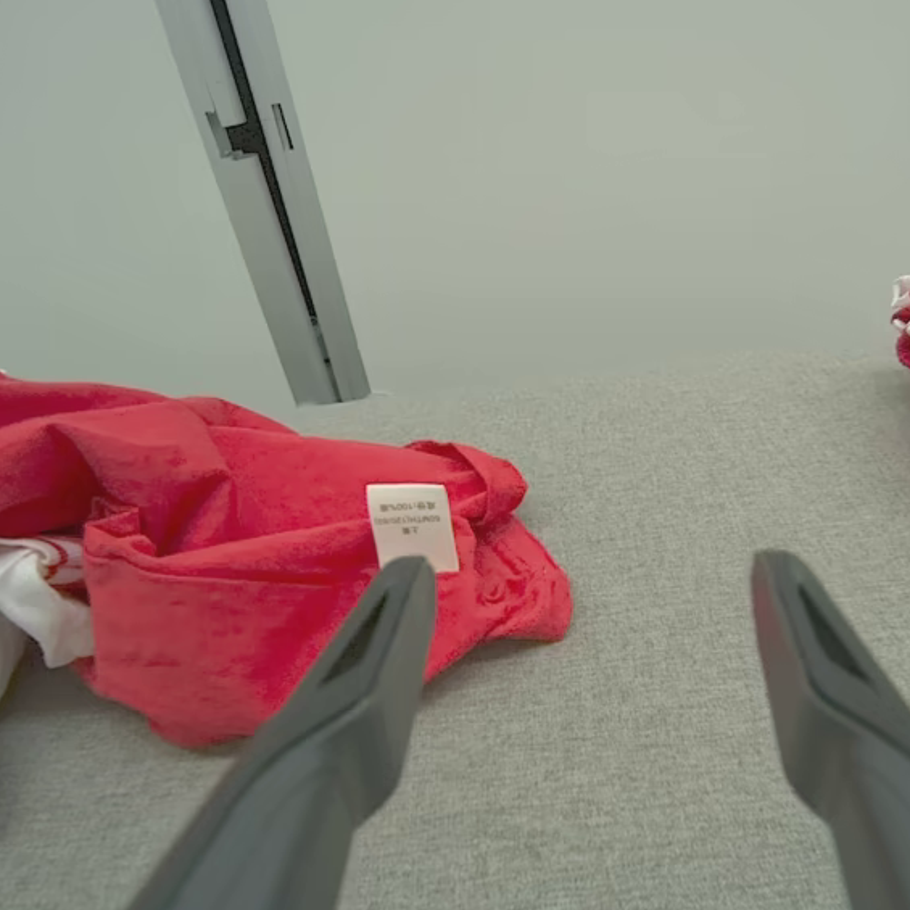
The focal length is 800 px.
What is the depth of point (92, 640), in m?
0.248
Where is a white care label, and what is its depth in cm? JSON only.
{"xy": [409, 506], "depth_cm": 25.3}
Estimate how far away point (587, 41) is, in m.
0.635
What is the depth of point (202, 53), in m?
0.627
